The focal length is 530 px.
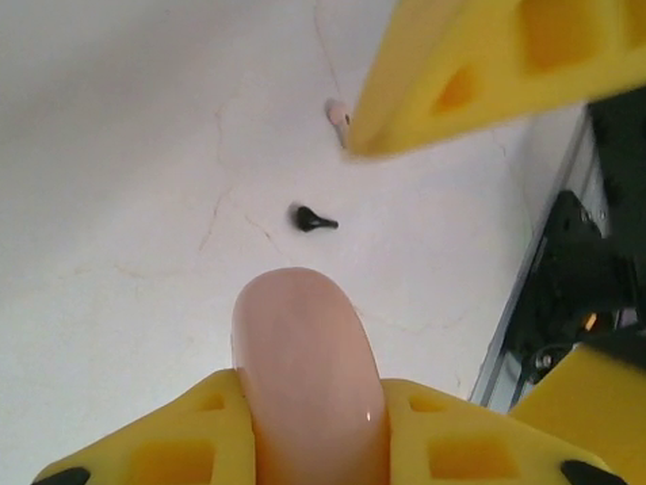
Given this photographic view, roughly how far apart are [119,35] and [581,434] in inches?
11.04

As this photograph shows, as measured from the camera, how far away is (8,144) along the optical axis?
0.781 ft

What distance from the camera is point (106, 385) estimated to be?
246mm

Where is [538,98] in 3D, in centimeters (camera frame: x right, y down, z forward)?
(2.7, -1.8, 6.7)

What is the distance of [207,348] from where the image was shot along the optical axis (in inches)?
11.00

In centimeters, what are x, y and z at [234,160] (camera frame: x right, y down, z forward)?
(-5.2, -4.8, 31.0)

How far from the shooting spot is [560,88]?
0.218 feet

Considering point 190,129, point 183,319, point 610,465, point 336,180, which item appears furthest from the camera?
point 336,180

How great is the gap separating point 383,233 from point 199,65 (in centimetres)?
16.5

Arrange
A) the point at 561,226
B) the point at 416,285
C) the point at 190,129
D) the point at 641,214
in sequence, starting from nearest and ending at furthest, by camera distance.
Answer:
the point at 641,214 < the point at 190,129 < the point at 416,285 < the point at 561,226

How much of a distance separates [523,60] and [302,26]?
1.070 ft

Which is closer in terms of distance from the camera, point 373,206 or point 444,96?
point 444,96

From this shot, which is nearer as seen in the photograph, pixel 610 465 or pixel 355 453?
pixel 355 453

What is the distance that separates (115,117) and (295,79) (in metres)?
0.13

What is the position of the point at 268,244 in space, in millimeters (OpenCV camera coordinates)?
(-32, 1, 314)

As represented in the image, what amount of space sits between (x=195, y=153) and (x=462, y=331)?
0.24 metres

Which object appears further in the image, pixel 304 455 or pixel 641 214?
pixel 641 214

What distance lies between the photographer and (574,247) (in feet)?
1.51

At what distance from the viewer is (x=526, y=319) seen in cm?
44.2

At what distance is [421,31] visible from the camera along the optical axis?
0.07m

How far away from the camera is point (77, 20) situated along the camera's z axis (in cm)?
26.8

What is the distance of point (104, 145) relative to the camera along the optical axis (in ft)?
0.87

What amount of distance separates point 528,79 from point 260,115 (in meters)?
0.28
